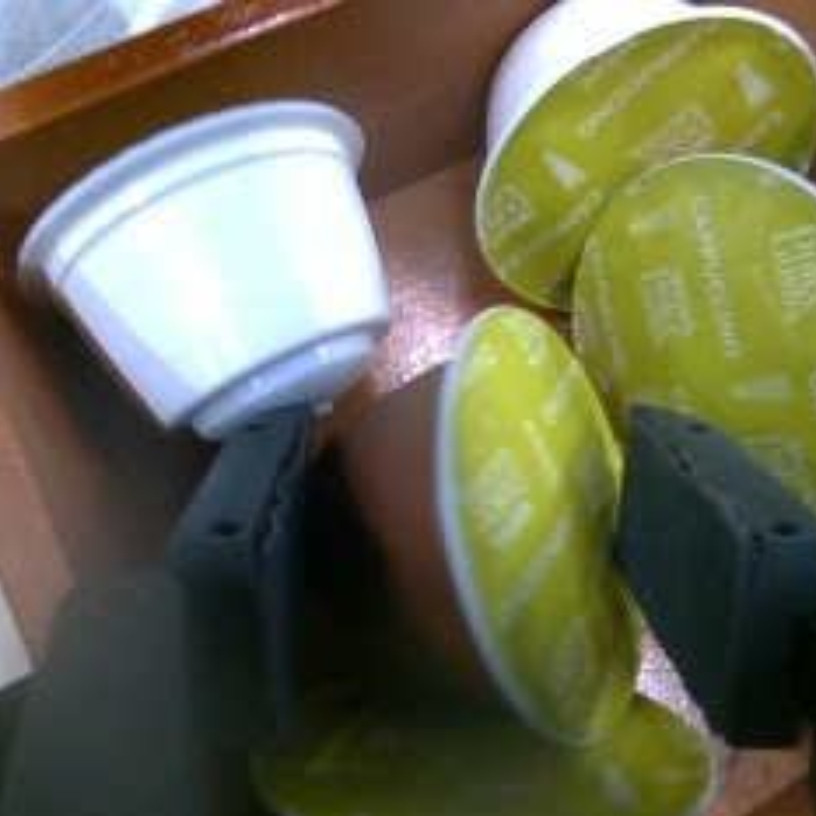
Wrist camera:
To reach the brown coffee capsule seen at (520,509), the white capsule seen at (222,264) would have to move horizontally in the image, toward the right.
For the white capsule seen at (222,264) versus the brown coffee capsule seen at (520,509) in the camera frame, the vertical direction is up.
